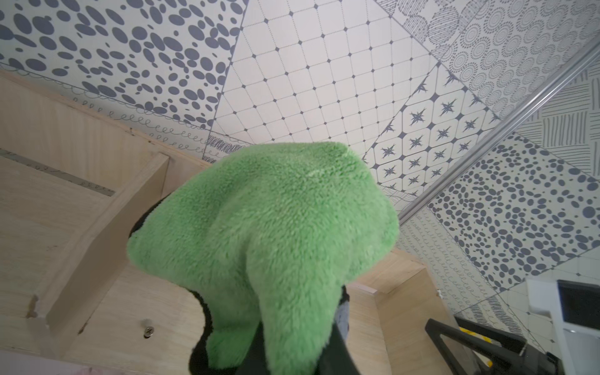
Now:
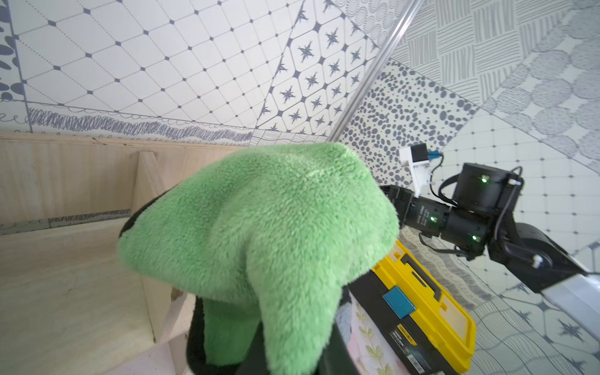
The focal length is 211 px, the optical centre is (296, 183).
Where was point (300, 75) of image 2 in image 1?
[406, 136]
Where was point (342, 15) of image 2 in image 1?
[464, 88]
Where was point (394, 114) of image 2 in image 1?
[510, 194]
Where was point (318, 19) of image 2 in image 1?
[437, 91]
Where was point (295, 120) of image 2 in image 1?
[389, 174]
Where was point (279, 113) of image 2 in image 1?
[375, 166]
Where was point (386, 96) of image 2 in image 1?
[501, 170]
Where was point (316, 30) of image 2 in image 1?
[432, 100]
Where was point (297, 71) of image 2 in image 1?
[403, 133]
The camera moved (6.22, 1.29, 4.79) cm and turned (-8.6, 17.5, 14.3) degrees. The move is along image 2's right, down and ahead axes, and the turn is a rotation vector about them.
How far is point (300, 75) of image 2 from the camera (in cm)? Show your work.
In image 1: (406, 136)
Lens distortion: small, but non-square pixels can throw off triangulation
Depth by eye ~ 59.8 cm
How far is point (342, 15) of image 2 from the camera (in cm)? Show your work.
In image 1: (464, 88)
Lens distortion: small, but non-square pixels can throw off triangulation
Depth by eye ~ 55.1 cm
